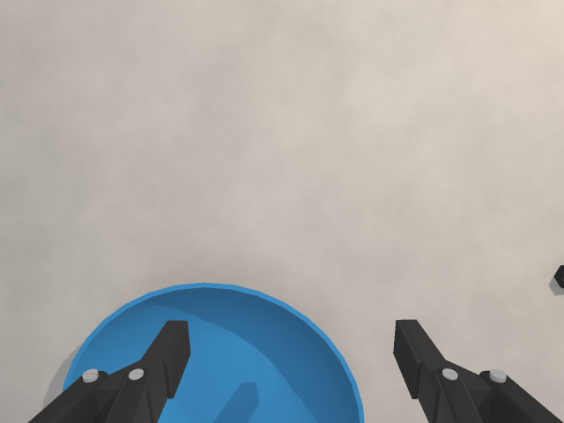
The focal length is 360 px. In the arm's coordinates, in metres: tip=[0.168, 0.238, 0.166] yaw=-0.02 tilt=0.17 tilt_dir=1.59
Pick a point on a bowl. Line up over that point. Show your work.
Bowl: at (231, 357)
Going straight down, the gripper lands at: (291, 265)
Offset right in the image ≈ -0.046 m
Offset up in the image ≈ -0.069 m
Image right, in the arm's axes = (cos(yaw), sin(yaw)) = (cos(-0.02), sin(-0.02)) = (1.000, -0.020)
Image up, in the arm's axes = (-sin(yaw), cos(yaw)) = (0.020, 1.000)
Move = offset right · image right + offset up · image up = -0.046 · (1.000, -0.020) + (-0.069) · (0.020, 1.000) = (-0.047, -0.068) m
Target = tip + move = (0.168, 0.238) + (-0.047, -0.068) = (0.121, 0.170) m
Length of the move = √((-0.047)² + (-0.068)²) = 0.083 m
Lined up before the move (within 0.02 m)? 0.083 ≥ 0.02, so no
